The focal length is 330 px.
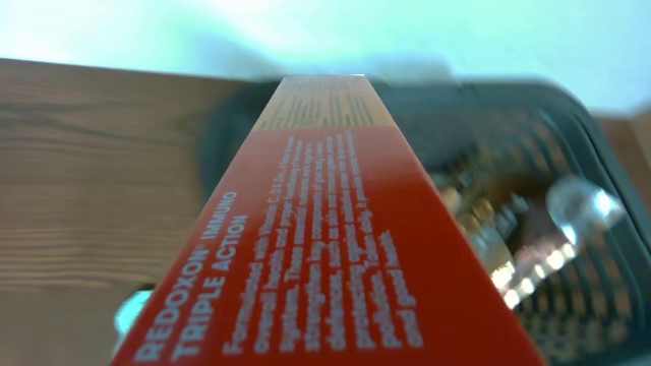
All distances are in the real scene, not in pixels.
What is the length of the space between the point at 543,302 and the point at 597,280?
0.199 feet

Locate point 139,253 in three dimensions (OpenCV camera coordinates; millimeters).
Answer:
(-262, 97, 456)

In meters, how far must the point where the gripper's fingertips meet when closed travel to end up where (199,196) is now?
0.46

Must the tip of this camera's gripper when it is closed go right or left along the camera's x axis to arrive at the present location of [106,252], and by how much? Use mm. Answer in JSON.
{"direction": "left", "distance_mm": 301}

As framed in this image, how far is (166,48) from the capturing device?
0.53 m

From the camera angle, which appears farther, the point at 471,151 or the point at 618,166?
the point at 471,151

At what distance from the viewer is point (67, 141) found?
485 mm

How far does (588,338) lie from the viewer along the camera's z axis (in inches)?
12.31

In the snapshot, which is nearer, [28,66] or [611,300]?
[611,300]

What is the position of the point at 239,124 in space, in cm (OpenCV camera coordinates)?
(-15.3, -10.2, 57.0)

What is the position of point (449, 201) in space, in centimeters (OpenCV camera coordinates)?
(15.0, 2.2, 40.9)

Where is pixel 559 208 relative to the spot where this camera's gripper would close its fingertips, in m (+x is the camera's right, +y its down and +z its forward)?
(0.225, -0.010, 0.221)

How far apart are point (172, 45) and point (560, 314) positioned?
0.65 m

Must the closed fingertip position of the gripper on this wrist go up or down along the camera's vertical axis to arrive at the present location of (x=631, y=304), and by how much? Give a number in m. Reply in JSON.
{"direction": "down", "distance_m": 0.088}

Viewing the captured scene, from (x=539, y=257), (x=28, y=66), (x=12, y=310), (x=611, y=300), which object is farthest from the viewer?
(x=28, y=66)

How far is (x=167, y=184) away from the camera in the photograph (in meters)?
0.50

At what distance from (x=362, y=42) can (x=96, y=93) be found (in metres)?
0.44

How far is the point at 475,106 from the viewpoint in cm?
37.3

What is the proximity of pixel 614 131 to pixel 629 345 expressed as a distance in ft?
2.49

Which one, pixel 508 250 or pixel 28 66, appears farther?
pixel 28 66

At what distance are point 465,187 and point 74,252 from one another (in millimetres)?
515

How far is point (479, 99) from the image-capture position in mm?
358

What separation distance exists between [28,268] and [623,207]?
699 mm

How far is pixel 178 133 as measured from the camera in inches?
21.06

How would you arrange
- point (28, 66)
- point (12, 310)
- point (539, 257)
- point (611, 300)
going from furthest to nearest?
point (28, 66), point (12, 310), point (611, 300), point (539, 257)

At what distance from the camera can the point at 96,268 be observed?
1.430ft

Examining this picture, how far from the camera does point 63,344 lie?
398 mm
